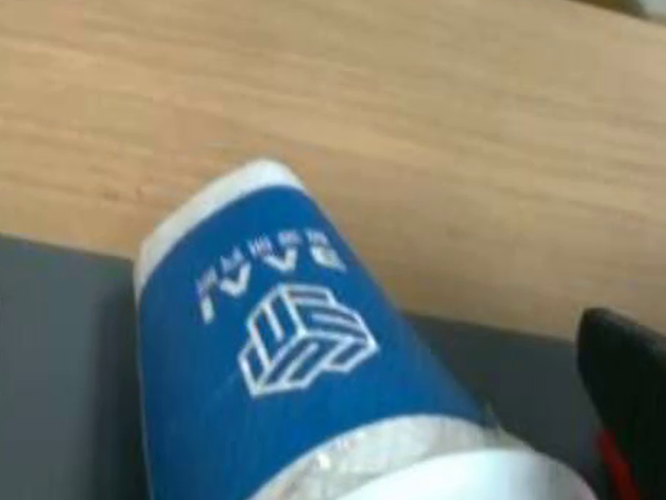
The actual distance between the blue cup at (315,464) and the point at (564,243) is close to 0.237 m.
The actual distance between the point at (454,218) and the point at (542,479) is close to 0.200 m.
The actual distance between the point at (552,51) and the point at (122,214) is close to 0.289 m.
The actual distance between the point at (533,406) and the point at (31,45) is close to 0.230 m.
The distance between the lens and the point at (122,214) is 0.251 m.
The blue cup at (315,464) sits 0.114 m from the camera.
